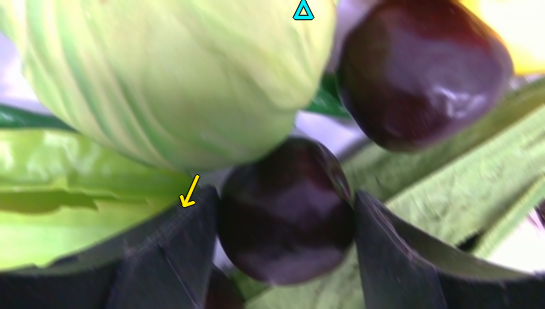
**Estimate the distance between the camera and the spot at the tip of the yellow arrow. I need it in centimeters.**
It's about 11 centimeters away.

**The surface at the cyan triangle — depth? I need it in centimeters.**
That's 8 centimeters.

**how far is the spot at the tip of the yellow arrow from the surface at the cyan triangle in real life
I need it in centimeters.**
I get 7 centimeters.

